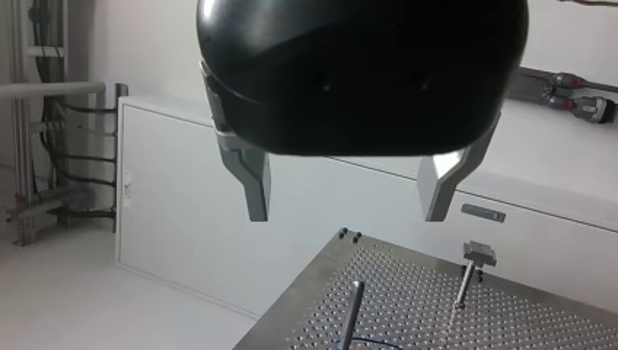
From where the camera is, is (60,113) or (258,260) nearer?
(258,260)

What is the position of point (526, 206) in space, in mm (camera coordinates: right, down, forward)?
(590, 48, 1232)

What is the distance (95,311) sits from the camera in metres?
1.543

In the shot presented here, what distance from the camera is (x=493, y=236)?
128.2 centimetres

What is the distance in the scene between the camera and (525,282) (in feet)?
4.222

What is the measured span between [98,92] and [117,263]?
731 millimetres

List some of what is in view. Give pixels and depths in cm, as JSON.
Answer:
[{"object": "upright post", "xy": [350, 312], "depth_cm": 42.8}]

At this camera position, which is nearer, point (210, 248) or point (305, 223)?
point (305, 223)

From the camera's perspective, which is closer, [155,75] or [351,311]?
[351,311]

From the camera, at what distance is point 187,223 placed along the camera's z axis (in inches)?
65.14

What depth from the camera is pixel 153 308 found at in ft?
5.307

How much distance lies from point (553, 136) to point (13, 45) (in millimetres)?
1899

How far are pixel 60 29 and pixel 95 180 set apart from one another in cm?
63.6

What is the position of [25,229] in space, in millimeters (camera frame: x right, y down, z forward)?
(-1209, 171, 1861)

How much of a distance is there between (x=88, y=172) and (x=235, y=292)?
0.929 metres

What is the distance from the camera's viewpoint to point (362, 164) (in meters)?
1.369

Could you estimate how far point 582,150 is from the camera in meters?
1.366

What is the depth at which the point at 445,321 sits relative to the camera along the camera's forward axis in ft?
2.204
